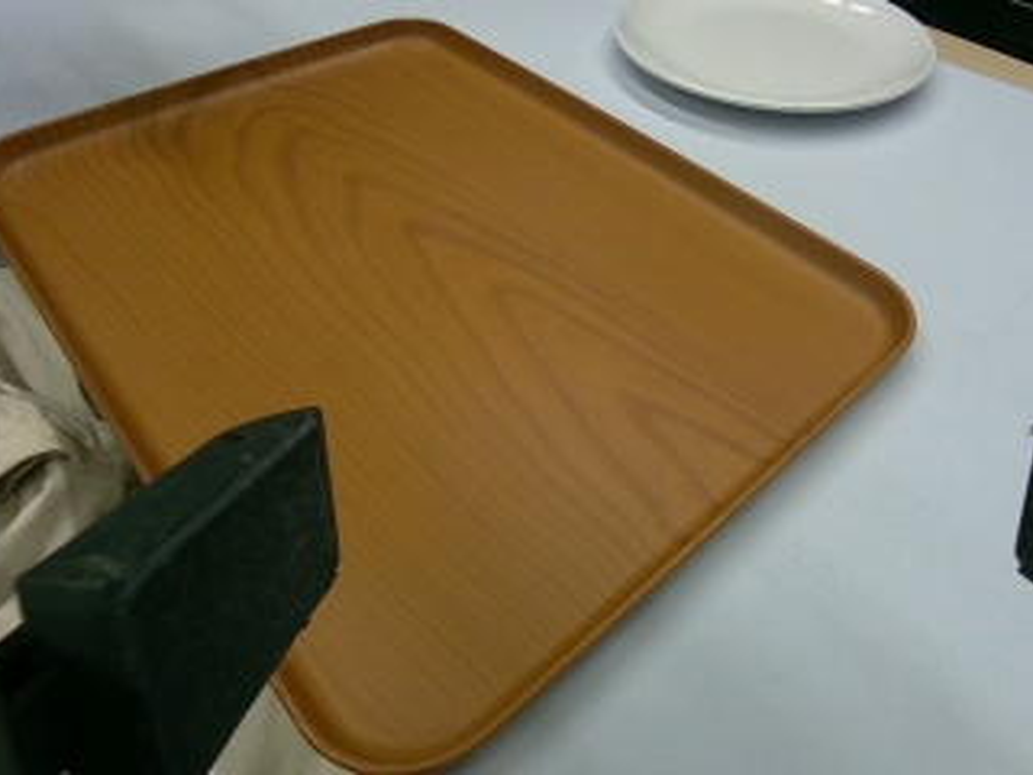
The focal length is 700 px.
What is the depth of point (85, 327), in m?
0.278
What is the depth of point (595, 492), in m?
0.234
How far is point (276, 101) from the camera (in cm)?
39.1
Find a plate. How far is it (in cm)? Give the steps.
Location: (773, 56)
Edges: (631, 56), (934, 56)
Size in pixels = 934 - 631 = 303 px
Actual size: about 18.9 cm
Depth = focal length * actual size / size in pixels = 700 * 18.9 / 303 = 43.7 cm
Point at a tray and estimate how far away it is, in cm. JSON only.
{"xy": [353, 230], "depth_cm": 31.9}
